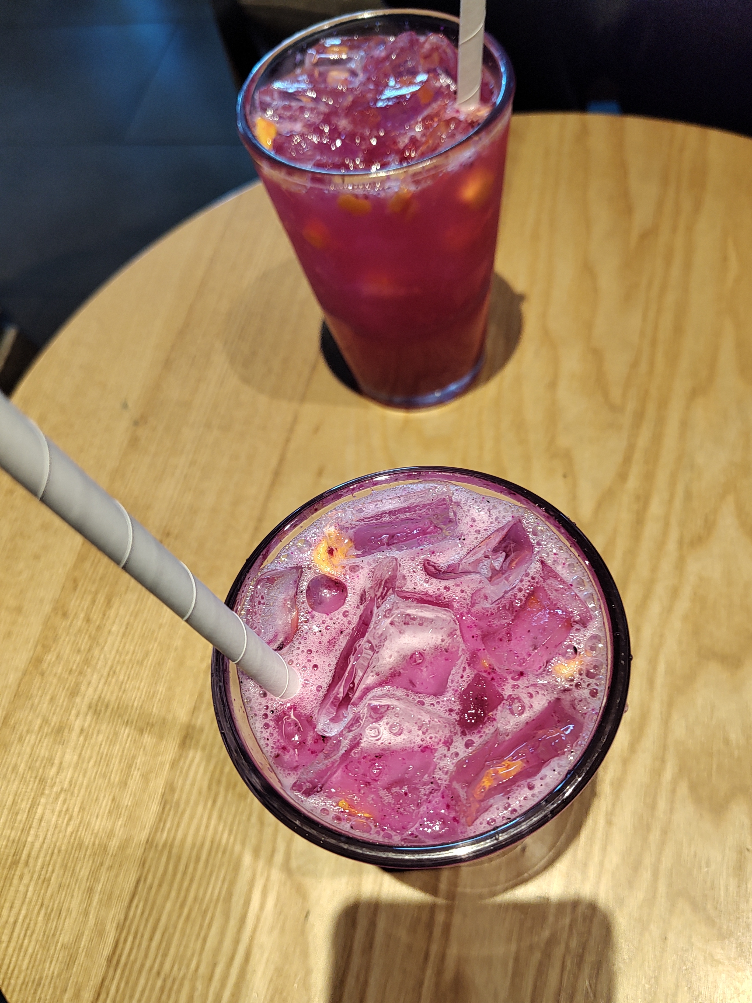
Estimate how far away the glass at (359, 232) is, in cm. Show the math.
Edges: (388, 9), (391, 407)
Actual span: about 15.9 cm
Apparent span = sqrt((391 - 388)^2 + (407 - 9)^2) = 398 px
Focal length: about 730 px
Depth = focal length * actual span / apparent span = 730 * 15.9 / 398 = 29.2 cm
